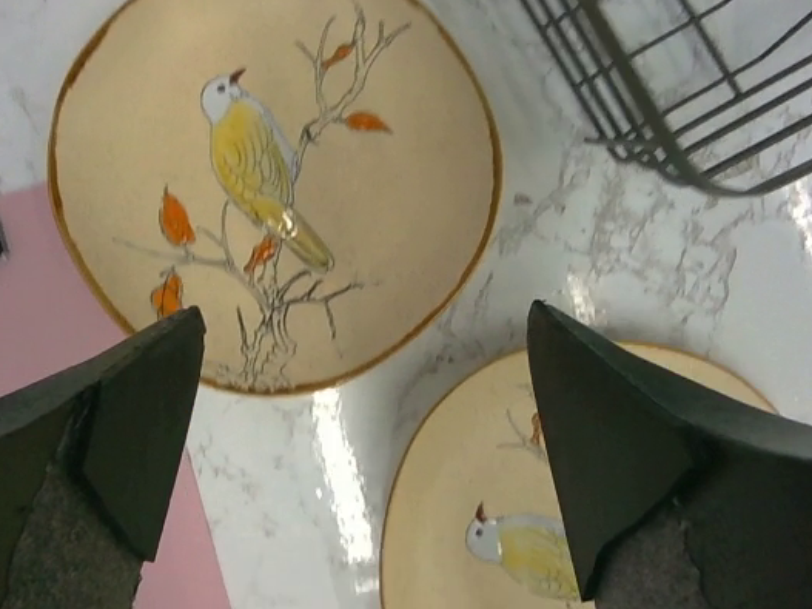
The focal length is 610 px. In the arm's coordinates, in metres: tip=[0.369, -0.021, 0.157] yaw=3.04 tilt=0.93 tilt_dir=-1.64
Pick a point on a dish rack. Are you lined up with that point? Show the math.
Dish rack: at (687, 2)
Where the gripper would land if lowered straight down: (376, 298)
Gap right in the image ≈ 0.152 m
Gap up in the image ≈ 0.142 m
Image right, in the arm's axes = (cos(yaw), sin(yaw)) = (cos(3.04), sin(3.04)) = (-0.995, 0.101)
Image up, in the arm's axes = (-sin(yaw), cos(yaw)) = (-0.101, -0.995)
Move = gap right · image right + gap up · image up = 0.152 · (-0.995, 0.101) + 0.142 · (-0.101, -0.995) = (-0.166, -0.126) m
New position = tip + move = (0.369, -0.021) + (-0.166, -0.126) = (0.203, -0.147) m
Length of the move = √((-0.166)² + (-0.126)²) = 0.208 m
Lined up (within 0.02 m)? 0.208 ≥ 0.02, so no
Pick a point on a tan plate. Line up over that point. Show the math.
Tan plate: at (276, 154)
Where the gripper would land if lowered straight down: (376, 298)
Gap right in the image ≈ -0.047 m
Gap up in the image ≈ 0.067 m
Image right, in the arm's axes = (cos(yaw), sin(yaw)) = (cos(3.04), sin(3.04)) = (-0.995, 0.101)
Image up, in the arm's axes = (-sin(yaw), cos(yaw)) = (-0.101, -0.995)
Move = gap right · image right + gap up · image up = -0.047 · (-0.995, 0.101) + 0.067 · (-0.101, -0.995) = (0.040, -0.071) m
New position = tip + move = (0.369, -0.021) + (0.040, -0.071) = (0.409, -0.092) m
Length of the move = √(0.040² + (-0.071)²) = 0.081 m
Lined up to begin with (within 0.02 m)? 0.081 ≥ 0.02, so no
